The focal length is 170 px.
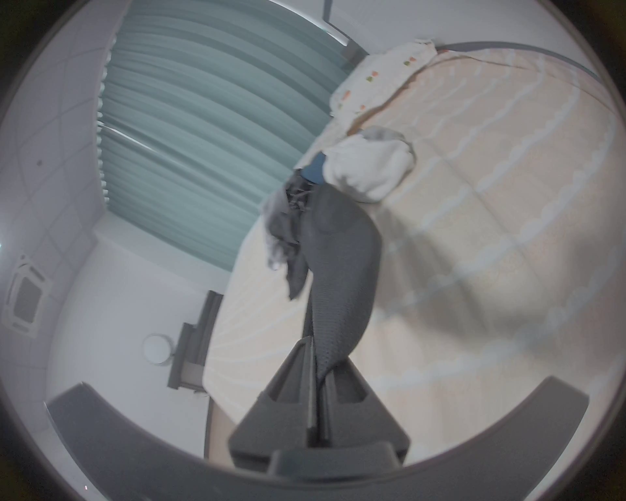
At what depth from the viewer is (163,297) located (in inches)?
86.21

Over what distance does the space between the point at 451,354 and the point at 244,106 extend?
171.9 centimetres

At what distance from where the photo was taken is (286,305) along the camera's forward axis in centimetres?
39.0

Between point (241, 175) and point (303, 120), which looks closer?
point (303, 120)

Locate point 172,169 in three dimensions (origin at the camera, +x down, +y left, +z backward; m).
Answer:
(-0.895, 1.548, -1.412)

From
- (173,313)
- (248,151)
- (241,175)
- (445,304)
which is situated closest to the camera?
(445,304)

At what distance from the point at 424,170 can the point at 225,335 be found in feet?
3.504

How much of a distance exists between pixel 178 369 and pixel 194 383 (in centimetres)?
33.2

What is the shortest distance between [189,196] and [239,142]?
0.969 metres

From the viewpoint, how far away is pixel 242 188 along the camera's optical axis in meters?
1.658

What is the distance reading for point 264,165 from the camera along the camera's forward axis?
1475 millimetres

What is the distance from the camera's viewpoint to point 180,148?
125.6 cm

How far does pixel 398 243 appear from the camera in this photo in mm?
203

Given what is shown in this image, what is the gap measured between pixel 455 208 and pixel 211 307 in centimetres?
306.3

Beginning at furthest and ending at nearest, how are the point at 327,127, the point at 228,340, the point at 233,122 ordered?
the point at 233,122
the point at 327,127
the point at 228,340

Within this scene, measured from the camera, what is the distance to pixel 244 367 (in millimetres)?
442

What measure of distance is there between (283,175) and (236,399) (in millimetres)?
1670

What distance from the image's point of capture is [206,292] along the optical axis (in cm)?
259.6

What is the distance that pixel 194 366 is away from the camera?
1.849 metres

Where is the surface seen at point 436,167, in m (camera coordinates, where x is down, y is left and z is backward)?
(-0.116, -0.173, -0.188)

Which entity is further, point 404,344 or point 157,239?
point 157,239

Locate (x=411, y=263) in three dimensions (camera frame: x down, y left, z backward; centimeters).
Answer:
(1.5, -11.5, -17.7)

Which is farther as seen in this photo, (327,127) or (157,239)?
(157,239)
